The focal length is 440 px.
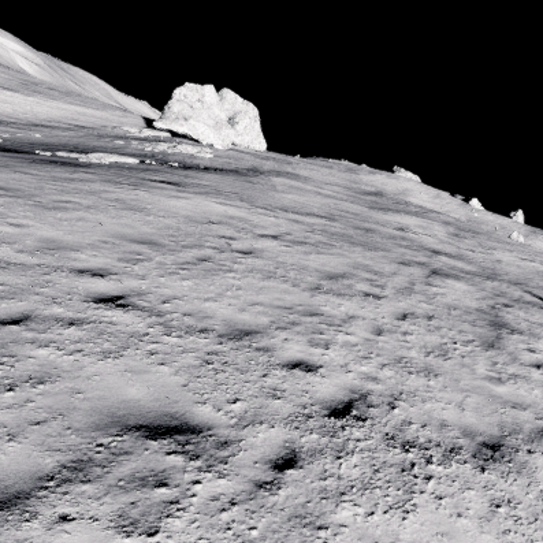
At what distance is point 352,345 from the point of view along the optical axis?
776 cm

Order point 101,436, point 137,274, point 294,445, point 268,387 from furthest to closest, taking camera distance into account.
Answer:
1. point 137,274
2. point 268,387
3. point 294,445
4. point 101,436

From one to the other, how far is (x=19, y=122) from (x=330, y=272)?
3417cm

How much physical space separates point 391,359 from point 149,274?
4785mm

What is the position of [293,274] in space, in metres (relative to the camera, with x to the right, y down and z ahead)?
(0.57, 0.07, 10.46)

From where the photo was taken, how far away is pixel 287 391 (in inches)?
240

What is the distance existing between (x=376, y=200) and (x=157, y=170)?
19.4m

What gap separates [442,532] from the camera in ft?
14.3

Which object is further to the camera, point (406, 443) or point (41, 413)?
point (406, 443)

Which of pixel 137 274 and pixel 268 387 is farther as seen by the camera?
pixel 137 274

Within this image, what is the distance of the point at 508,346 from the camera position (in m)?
9.48

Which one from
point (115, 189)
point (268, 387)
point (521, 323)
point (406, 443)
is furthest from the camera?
point (115, 189)

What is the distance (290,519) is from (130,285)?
5161mm

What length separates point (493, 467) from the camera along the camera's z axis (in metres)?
5.45

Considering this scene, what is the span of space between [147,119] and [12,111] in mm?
18020

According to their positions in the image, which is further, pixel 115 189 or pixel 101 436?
pixel 115 189

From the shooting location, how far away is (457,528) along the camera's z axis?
4.43m

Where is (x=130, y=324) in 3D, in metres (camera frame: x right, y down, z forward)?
(-2.04, 0.80, 6.89)

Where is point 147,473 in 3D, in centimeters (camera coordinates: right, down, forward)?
(-116, 195, 440)

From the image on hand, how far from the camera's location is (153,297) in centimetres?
786

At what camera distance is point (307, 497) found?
14.7ft

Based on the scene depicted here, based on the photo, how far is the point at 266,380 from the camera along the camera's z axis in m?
6.22

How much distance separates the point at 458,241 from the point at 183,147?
20575mm
